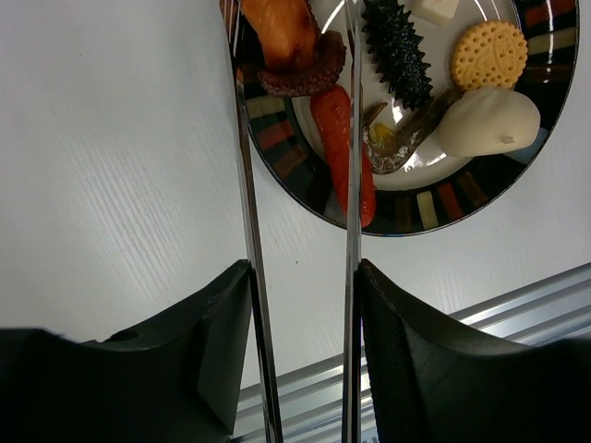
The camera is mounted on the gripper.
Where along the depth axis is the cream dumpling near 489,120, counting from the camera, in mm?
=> 209 mm
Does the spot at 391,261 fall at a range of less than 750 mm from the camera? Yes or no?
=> Yes
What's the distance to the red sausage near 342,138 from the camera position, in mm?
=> 229 mm
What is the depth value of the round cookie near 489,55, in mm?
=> 235 mm
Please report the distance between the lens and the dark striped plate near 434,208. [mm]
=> 269 mm
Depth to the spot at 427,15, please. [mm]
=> 227 mm
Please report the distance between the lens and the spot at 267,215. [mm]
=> 278 mm
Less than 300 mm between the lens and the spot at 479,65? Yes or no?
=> Yes
